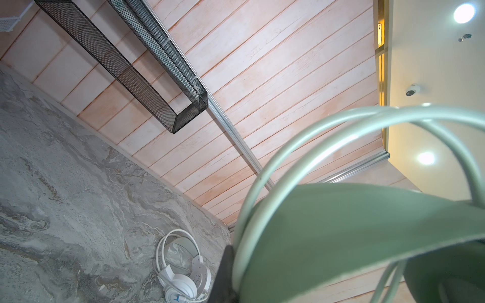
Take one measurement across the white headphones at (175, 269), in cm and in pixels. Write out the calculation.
Real size: about 16.8 cm
Edge pixels: (157, 276), (203, 260)
Apparent size = sqrt((203 - 157)^2 + (276 - 260)^2) = 49 px
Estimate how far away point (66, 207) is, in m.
0.411
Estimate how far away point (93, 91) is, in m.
0.529
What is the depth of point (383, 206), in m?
0.069
